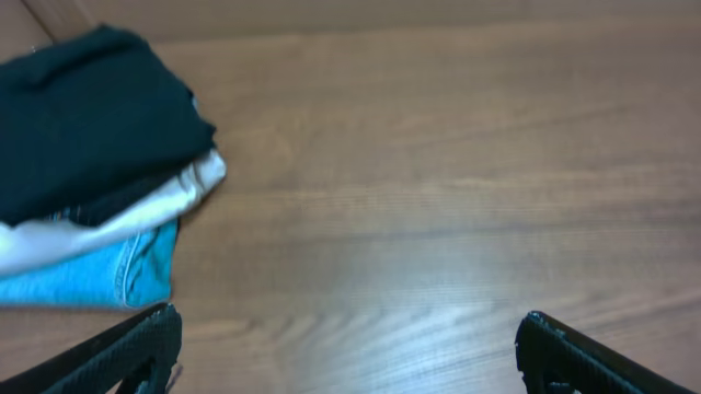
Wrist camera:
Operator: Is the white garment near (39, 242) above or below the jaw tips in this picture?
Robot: above
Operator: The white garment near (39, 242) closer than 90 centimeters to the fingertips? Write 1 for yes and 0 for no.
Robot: 1
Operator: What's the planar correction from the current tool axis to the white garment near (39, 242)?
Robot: left by 30.5 centimeters, down by 11.8 centimeters
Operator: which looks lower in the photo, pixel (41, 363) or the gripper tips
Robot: pixel (41, 363)
